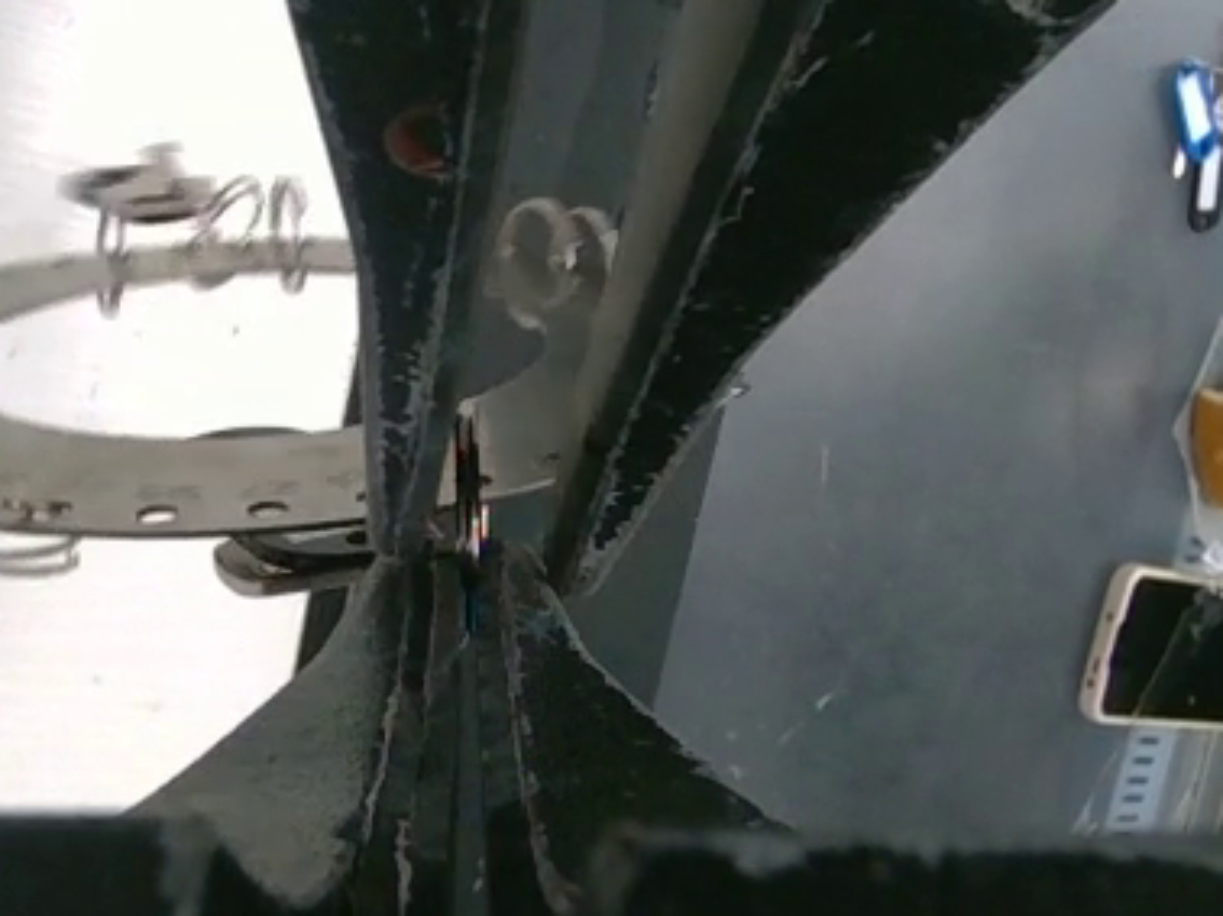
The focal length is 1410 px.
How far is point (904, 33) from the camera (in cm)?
8.0
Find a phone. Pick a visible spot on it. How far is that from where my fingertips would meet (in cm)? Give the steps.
Where the fingertips would meet: pixel (472, 572), depth ≈ 14.9 cm
Phone: pixel (1189, 626), depth ≈ 71.3 cm
Ahead = object depth - fingertip depth = 71.3 - 14.9 = 56.4 cm
Right of the fingertips ≈ 36.0 cm
Down from the fingertips ≈ 9.8 cm
Total distance = √(ahead² + right² + down²) = √(56.4² + 36.0² + 9.8²) = 67.6 cm
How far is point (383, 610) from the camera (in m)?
0.117
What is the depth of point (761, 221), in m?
0.095
